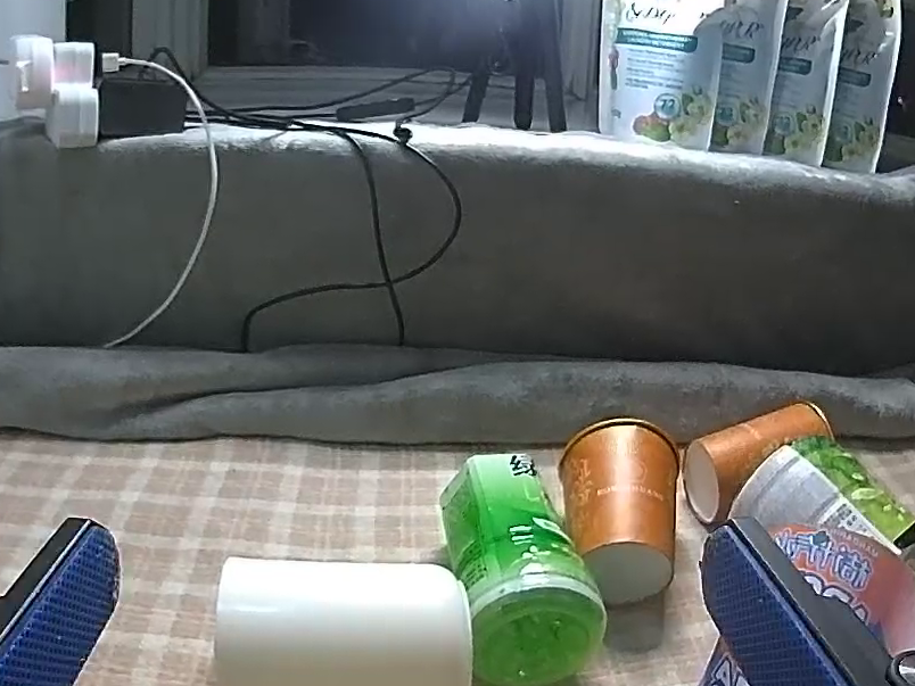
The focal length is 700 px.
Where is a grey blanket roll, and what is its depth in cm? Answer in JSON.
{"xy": [320, 393], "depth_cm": 46.8}
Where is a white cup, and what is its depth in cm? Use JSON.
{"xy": [320, 645], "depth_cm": 23.5}
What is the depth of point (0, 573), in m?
0.318
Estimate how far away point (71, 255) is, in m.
0.466
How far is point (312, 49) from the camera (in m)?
1.183
